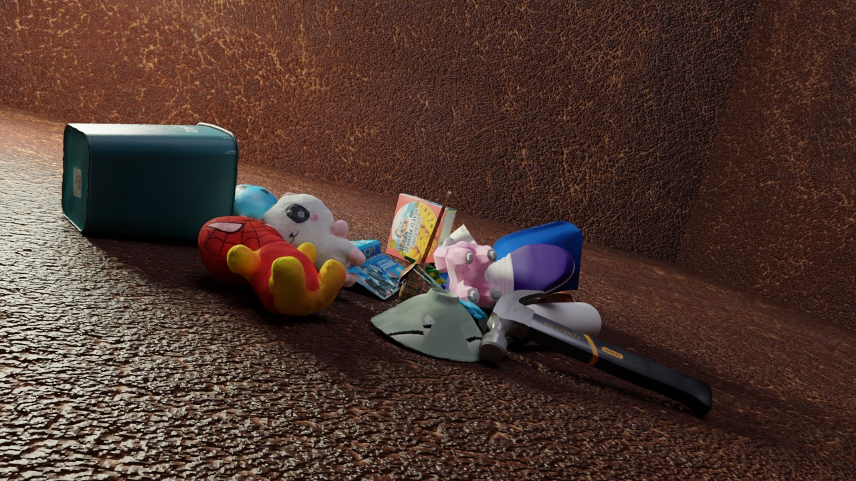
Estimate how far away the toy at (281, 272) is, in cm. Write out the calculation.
Endpoints: (202, 226), (332, 302)
Actual size ≈ 20.0 cm
Size in the image = √((332 - 202)² + (302 - 226)²) = 151 px
Focal length ≈ 610 px
Depth = focal length · actual size / size in the image = 610 · 20.0 / 151 = 80.8 cm
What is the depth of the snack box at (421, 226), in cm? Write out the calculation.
Endpoints: (428, 201), (409, 263)
Actual size ≈ 14.6 cm
Size in the image = √((428 - 409)² + (263 - 201)²) = 65 px
Depth = focal length · actual size / size in the image = 610 · 14.6 / 65 = 137.0 cm
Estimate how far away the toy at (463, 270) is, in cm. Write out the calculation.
Endpoints: (481, 245), (481, 308)
Actual size ≈ 10.2 cm
Size in the image = 308 - 245 = 63 px
Depth = focal length · actual size / size in the image = 610 · 10.2 / 63 = 98.8 cm
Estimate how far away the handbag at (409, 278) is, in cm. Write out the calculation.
Endpoints: (446, 192), (413, 296)
Actual size ≈ 18.1 cm
Size in the image = √((446 - 413)² + (296 - 192)²) = 109 px
Depth = focal length · actual size / size in the image = 610 · 18.1 / 109 = 101.3 cm
